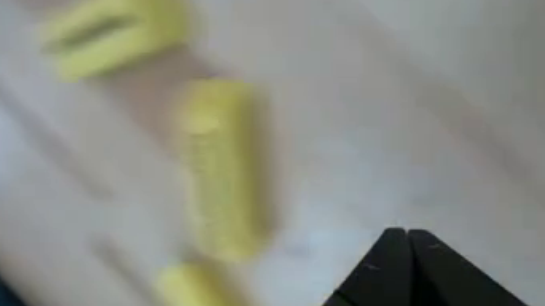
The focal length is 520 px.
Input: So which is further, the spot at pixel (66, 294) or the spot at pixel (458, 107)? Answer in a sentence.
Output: Of the spot at pixel (66, 294) and the spot at pixel (458, 107), the one with the larger depth is the spot at pixel (66, 294).
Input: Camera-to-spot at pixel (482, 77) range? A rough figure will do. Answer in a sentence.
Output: From the viewpoint of this photo, the spot at pixel (482, 77) is 113 mm away.
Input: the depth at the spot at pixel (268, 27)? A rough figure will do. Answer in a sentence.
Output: Along the camera's viewing axis, the spot at pixel (268, 27) is 146 mm out.
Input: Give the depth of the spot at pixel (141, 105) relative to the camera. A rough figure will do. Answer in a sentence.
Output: The distance from the camera to the spot at pixel (141, 105) is 195 mm.
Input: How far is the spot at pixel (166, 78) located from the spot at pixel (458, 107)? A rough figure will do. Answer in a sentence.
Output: A straight line from the spot at pixel (166, 78) to the spot at pixel (458, 107) would be 100 mm long.
